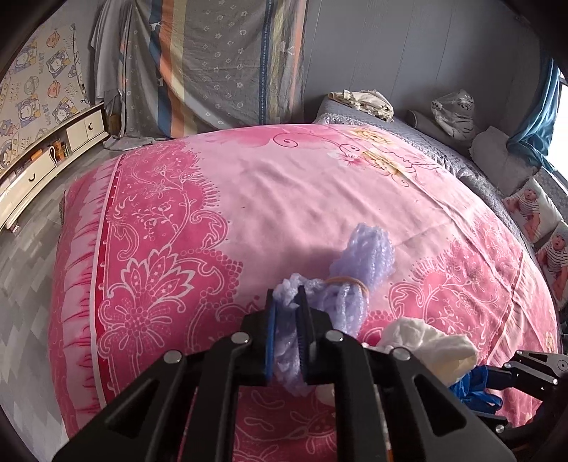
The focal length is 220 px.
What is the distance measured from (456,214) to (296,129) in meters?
0.33

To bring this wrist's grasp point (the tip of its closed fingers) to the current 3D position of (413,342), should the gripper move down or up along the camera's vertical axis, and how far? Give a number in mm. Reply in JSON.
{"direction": "down", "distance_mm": 22}

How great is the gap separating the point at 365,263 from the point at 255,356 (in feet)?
0.33

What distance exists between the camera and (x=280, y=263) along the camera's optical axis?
16.5 cm

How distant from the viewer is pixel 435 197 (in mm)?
291

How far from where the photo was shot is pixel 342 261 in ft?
0.50

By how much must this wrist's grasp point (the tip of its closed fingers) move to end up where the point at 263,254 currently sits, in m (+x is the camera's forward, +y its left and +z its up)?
(0.038, 0.016, 0.024)

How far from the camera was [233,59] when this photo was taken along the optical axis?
3.697 ft

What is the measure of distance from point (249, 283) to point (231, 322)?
32mm

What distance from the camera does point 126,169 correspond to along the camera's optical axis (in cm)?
23.4

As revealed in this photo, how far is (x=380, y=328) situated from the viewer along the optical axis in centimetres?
13.9

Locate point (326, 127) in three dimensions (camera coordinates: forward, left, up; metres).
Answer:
(0.425, -0.091, 0.248)

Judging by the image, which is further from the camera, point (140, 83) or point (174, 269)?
point (140, 83)

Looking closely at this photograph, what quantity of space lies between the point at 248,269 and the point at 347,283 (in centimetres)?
7.1

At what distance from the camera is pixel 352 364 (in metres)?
0.06

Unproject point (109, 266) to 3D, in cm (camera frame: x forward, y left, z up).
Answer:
(13.5, 14.2, -2.0)

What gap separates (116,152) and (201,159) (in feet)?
6.26

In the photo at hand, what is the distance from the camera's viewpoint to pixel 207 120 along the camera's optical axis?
148.0 cm

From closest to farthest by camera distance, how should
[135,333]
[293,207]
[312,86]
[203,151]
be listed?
[135,333] < [293,207] < [203,151] < [312,86]

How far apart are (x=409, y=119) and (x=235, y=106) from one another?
59.19 inches

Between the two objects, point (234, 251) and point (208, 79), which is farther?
point (208, 79)

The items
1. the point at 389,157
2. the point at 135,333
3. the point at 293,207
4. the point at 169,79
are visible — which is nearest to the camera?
the point at 135,333

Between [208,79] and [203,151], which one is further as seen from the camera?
[208,79]

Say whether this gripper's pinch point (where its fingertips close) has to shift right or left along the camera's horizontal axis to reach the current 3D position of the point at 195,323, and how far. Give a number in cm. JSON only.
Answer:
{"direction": "left", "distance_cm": 5.6}

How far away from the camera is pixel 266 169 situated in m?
0.26

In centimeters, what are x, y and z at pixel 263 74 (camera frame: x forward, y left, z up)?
(119.9, 14.9, 117.4)

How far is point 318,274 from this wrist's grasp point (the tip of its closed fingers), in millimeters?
42
